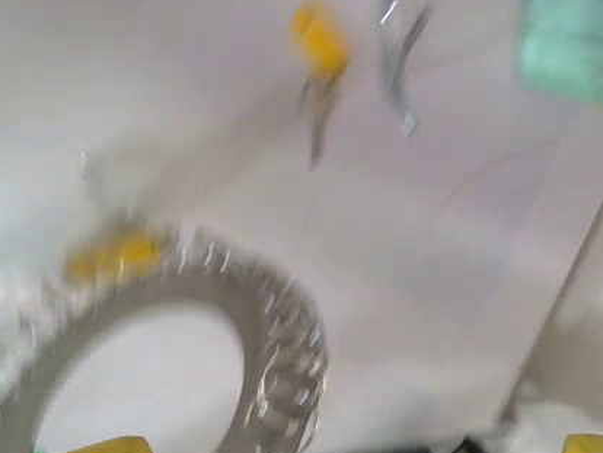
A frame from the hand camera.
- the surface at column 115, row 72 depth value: 10.7 inches
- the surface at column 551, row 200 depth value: 22.6 inches
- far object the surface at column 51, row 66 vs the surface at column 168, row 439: the surface at column 168, row 439
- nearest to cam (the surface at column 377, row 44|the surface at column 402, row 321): the surface at column 377, row 44
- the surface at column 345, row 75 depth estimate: 13.9 inches
